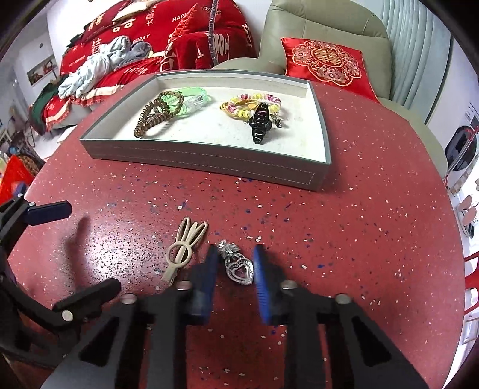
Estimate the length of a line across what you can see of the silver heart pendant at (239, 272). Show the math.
Physical size ≈ 1.7 cm
Opposite edges: (239, 258), (239, 283)
Apparent size = 283 - 258 = 25 px
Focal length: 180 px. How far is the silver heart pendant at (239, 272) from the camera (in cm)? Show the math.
Depth = focal length · physical size / apparent size = 180 · 1.7 / 25 = 12.2 cm
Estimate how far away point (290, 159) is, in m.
0.135
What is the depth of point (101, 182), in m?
0.173
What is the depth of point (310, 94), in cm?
22.8
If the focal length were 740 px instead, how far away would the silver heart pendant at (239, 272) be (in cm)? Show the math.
Depth = focal length · physical size / apparent size = 740 · 1.7 / 25 = 50.3 cm
